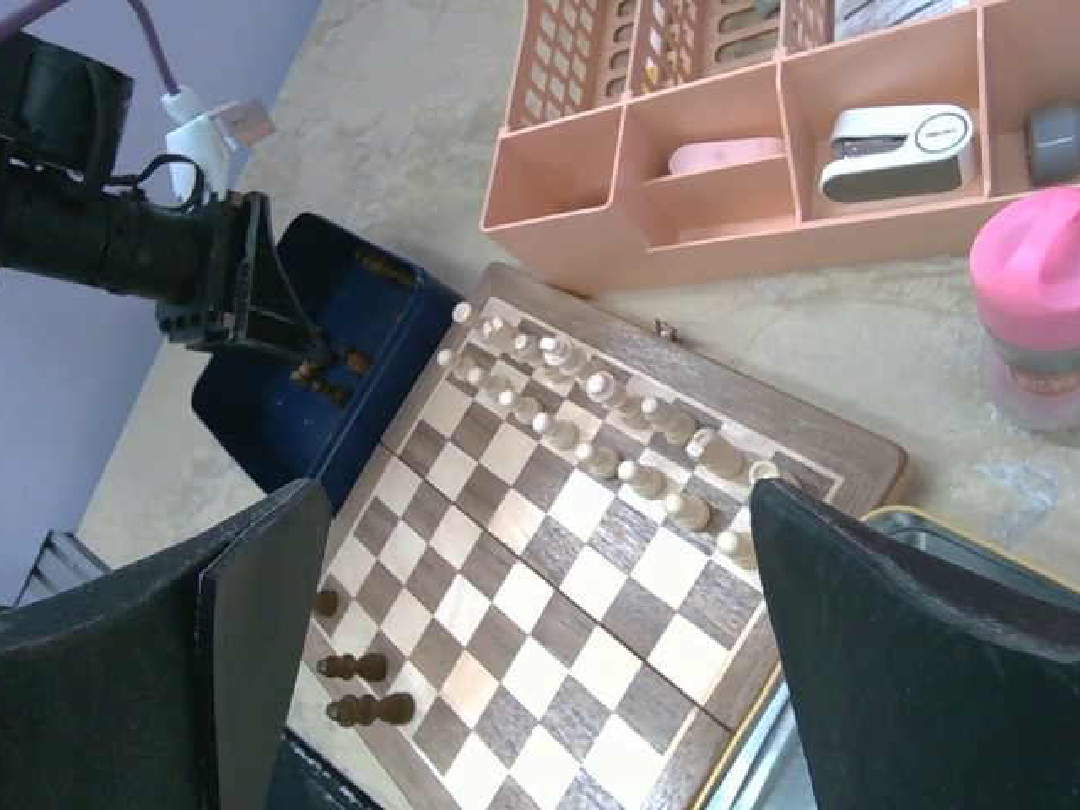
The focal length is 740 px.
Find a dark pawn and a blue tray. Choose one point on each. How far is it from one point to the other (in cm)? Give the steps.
Dark pawn: pixel (345, 667), depth ~ 41.0 cm
Blue tray: pixel (291, 437), depth ~ 58.3 cm
Gap across the image ~ 15.3 cm
Depth gap = 58.3 - 41.0 = 17.3 cm
Total distance = sqrt(gap across the image**2 + depth gap**2) = sqrt(15.3**2 + 17.3**2) = 23.1 cm
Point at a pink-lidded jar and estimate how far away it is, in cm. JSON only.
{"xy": [1055, 245], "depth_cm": 20.7}
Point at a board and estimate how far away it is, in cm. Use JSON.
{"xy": [564, 620], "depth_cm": 37.5}
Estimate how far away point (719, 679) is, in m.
0.324
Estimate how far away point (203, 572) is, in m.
0.095
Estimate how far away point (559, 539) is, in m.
0.392
